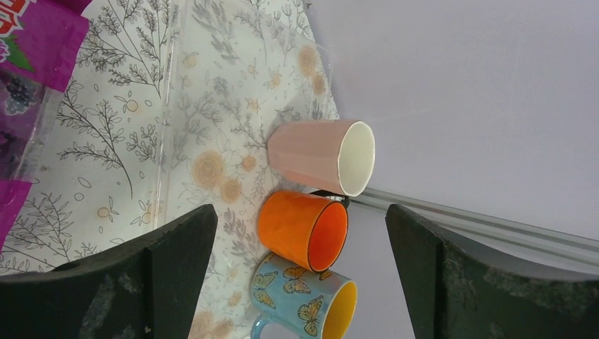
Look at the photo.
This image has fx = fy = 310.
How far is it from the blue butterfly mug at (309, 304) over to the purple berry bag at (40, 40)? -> 317 millimeters
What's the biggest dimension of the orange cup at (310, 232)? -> 114 millimeters
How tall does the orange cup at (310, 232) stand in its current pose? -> 83 millimeters
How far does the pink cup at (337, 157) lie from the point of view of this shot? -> 297 millimeters
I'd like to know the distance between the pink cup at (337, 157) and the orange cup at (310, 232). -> 91 millimeters
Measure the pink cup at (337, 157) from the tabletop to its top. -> 111 millimeters
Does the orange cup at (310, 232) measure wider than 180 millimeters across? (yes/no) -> no
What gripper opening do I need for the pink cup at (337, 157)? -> 73 millimeters
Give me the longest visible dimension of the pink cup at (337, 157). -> 125 millimeters
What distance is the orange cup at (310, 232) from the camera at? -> 333 millimeters
